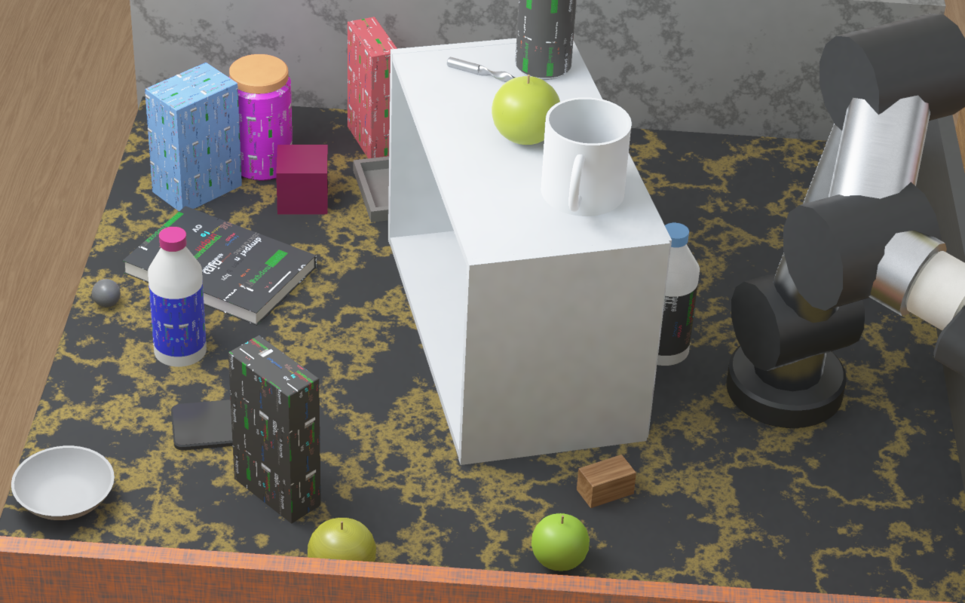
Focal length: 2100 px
Depth to the book at (231, 264), please. Use feet. Tell me briefly.
About 8.4 ft.

Give me the range from the camera to the bottle at (176, 301). Use feet. Tell me briefly.
I'd estimate 7.8 ft.

Camera-to-point at (595, 497) range in feet? Tell me briefly.
The depth is 7.5 ft.

dist the ball at (105, 293) to the book at (231, 264) in feet? Tell me briefly.
Approximately 0.5 ft.

Give me the range from the camera to the ball at (105, 293). Use feet. Tell me briefly.
About 8.2 ft.

